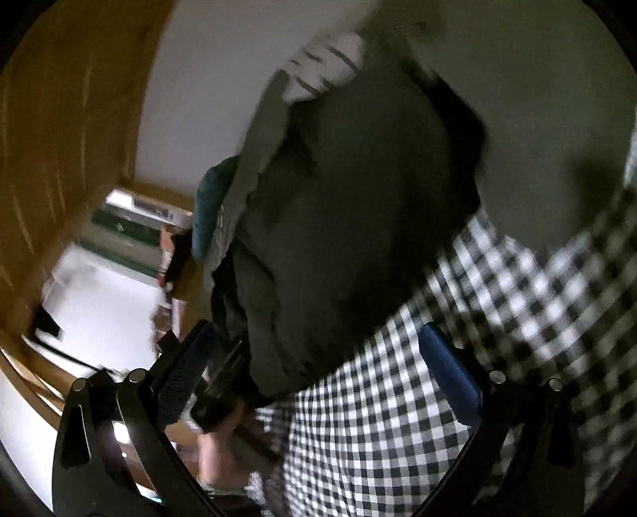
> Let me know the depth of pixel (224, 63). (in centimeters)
83.7 cm.
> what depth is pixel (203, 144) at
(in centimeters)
112.9 cm.
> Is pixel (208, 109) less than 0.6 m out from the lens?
No.
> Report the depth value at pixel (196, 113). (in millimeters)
999 mm.
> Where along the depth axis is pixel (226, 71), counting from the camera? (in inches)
34.2 in.
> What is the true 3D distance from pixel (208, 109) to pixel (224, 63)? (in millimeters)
265 mm.
